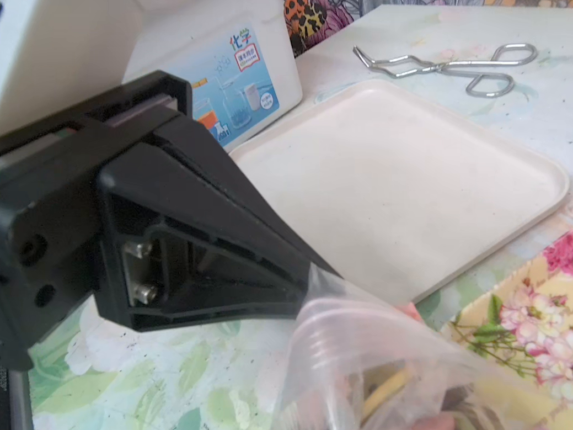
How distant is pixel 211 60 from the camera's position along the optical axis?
1.424ft

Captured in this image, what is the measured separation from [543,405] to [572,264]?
8.8 centimetres

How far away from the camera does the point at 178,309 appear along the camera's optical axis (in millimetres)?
144

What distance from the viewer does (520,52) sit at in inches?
16.05

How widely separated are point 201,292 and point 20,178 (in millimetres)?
65

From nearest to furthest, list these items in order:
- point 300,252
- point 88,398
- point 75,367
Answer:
point 300,252, point 88,398, point 75,367

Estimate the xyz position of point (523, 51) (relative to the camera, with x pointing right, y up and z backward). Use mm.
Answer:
(273, 176, -408)

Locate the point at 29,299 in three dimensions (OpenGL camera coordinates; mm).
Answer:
(-74, -24, -120)

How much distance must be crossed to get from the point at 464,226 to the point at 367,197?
0.291 feet

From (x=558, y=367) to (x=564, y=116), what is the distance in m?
0.233

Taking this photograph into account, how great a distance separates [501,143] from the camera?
0.967ft

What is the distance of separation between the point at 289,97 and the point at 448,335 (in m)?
0.377

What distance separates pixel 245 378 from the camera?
0.236 m

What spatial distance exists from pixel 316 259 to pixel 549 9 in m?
0.531

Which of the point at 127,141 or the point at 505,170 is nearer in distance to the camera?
the point at 127,141

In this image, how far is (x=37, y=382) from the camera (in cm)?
30.9

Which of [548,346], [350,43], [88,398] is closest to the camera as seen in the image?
[548,346]

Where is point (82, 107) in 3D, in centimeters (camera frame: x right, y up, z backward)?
(-6.5, 3.1, -13.7)

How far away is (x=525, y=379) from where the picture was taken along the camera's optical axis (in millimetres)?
166

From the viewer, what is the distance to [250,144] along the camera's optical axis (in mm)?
452

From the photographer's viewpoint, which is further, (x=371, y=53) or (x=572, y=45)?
(x=371, y=53)

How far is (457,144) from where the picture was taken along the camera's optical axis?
326 millimetres

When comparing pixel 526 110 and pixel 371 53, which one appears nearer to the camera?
pixel 526 110
